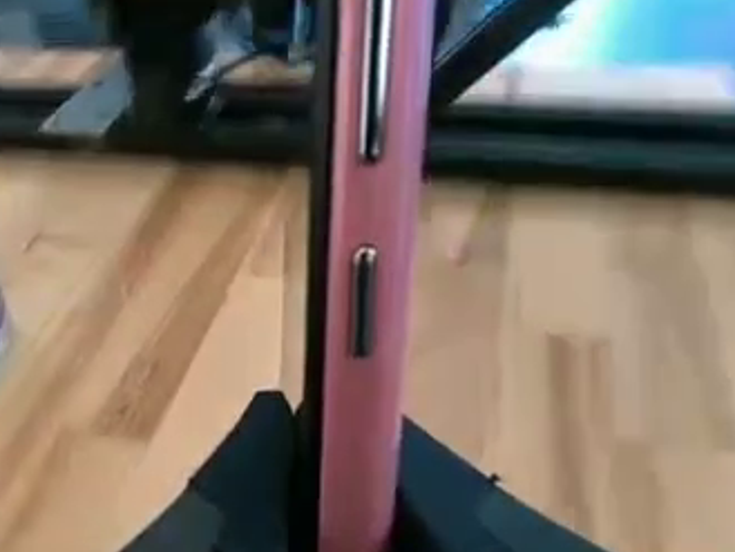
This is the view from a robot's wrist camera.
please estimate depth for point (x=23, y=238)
~0.390 m

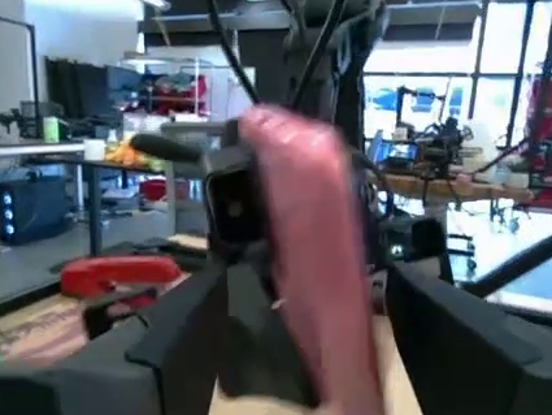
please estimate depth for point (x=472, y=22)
~3.452 m

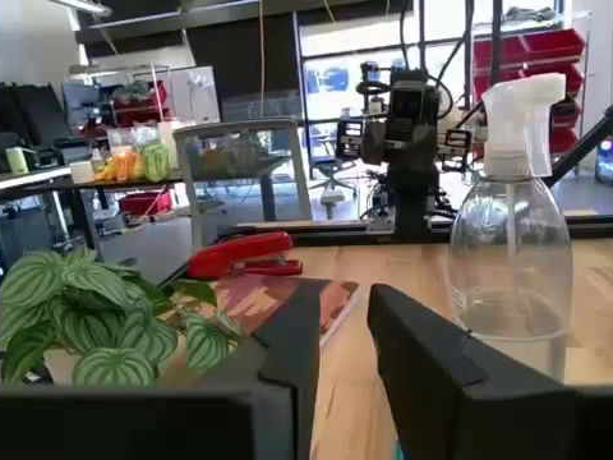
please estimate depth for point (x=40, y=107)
~3.920 m

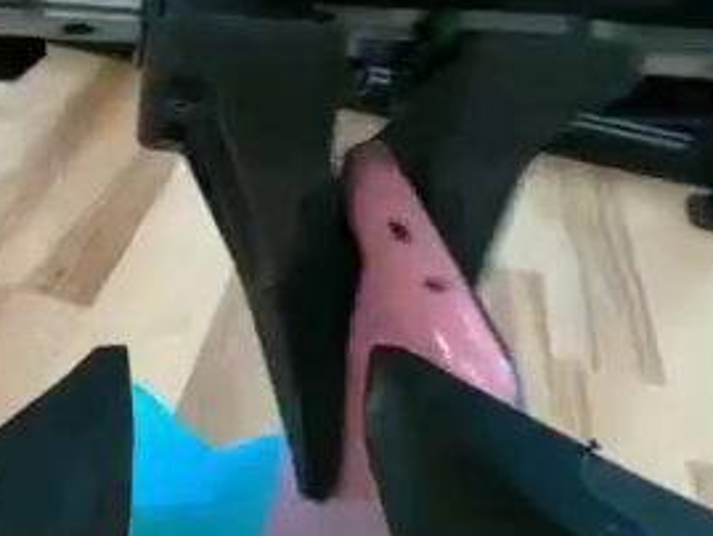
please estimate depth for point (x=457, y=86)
~0.162 m

